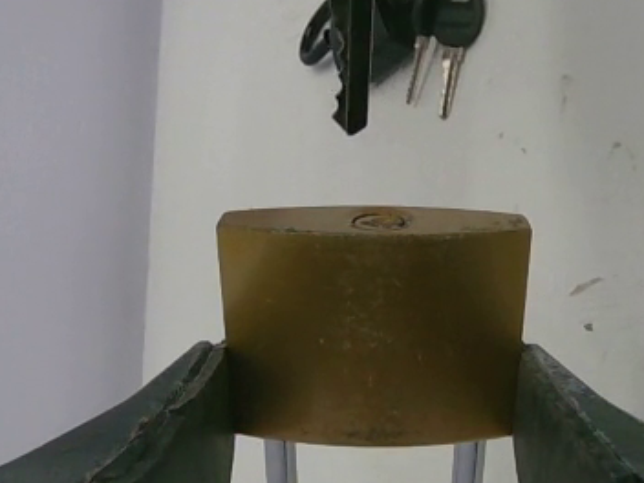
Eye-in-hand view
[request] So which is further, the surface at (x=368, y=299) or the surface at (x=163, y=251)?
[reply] The surface at (x=163, y=251).
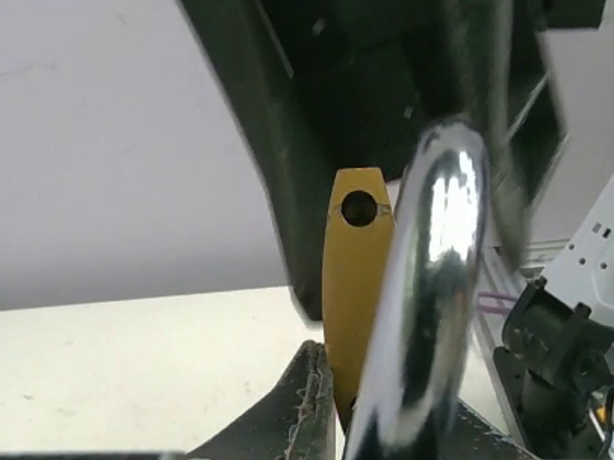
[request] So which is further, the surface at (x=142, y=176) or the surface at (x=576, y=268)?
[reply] The surface at (x=142, y=176).
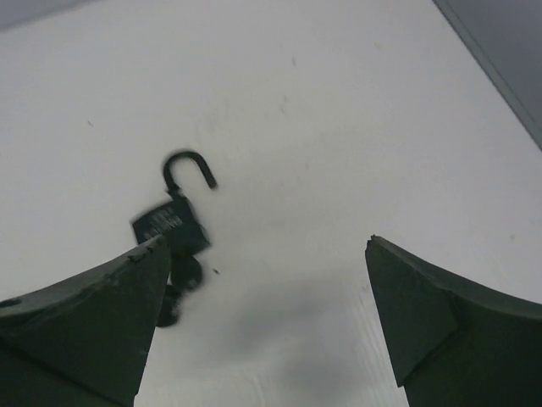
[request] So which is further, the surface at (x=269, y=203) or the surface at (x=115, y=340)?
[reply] The surface at (x=269, y=203).
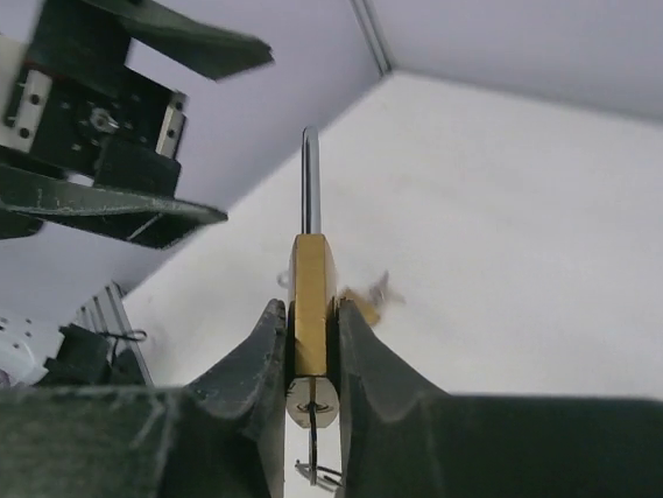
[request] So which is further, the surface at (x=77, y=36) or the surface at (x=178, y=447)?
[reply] The surface at (x=77, y=36).
